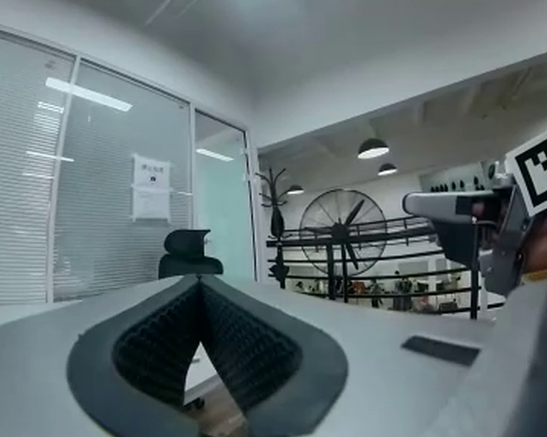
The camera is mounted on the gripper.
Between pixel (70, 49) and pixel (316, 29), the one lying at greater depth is pixel (316, 29).
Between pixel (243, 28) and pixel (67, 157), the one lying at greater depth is pixel (243, 28).
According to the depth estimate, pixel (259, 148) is 2.75 m from the camera.
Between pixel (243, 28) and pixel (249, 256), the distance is 2.74 m.
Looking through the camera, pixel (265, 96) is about 2.71 m away.
